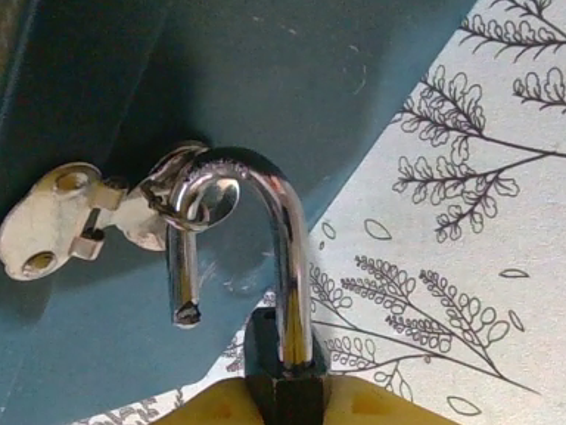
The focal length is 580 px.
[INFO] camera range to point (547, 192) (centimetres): 9.4
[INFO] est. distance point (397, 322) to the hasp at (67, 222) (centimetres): 6.8
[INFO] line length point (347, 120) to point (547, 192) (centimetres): 3.6
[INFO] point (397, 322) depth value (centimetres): 11.7
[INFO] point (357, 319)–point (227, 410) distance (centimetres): 5.0
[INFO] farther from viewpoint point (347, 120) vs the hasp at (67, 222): point (347, 120)
